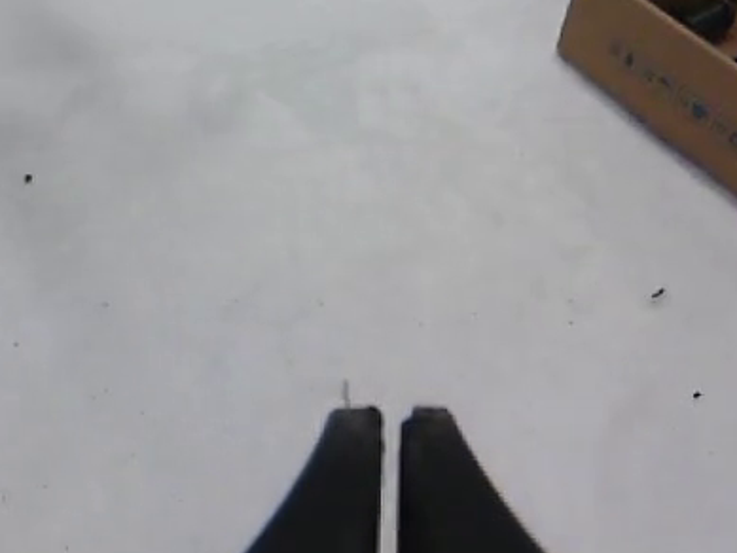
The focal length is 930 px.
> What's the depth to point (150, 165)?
14.2 inches
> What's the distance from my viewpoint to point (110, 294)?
12.4 inches
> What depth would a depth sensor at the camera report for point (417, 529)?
3.9 inches
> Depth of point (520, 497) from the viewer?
11.2 inches
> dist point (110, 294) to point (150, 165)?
2.6 inches
